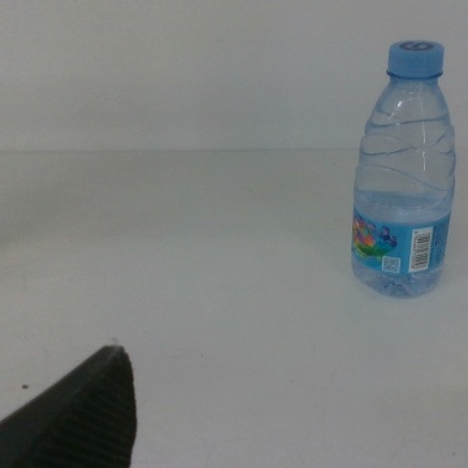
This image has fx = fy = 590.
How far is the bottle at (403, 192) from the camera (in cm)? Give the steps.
Real span ≈ 16.2 cm
Opposite edges: (393, 295), (419, 40)
Apparent span = √((419 - 393)² + (295 - 40)²) = 256 px
Distance = focal length · real span / apparent span = 590 · 16.2 / 256 = 37.3 cm
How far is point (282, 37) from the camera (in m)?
0.56
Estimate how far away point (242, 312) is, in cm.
39.5
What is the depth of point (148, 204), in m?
0.53
